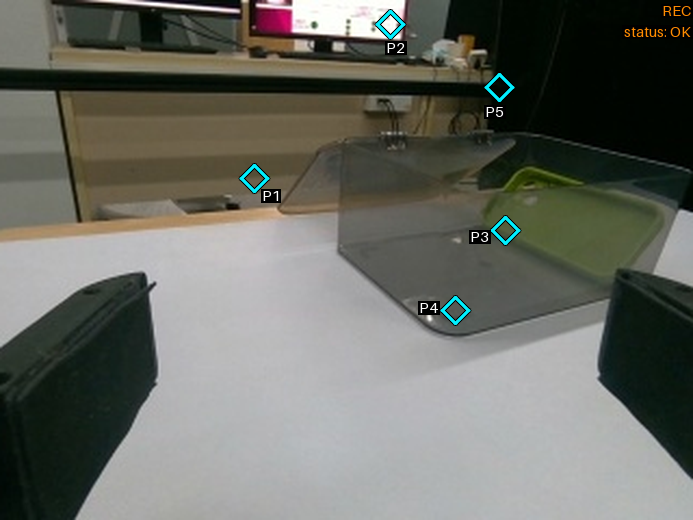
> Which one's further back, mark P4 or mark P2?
mark P2
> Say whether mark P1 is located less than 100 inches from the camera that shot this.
yes
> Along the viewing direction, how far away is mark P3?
11.4 inches
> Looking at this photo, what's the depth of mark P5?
57.8 inches
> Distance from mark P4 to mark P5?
53.5 inches
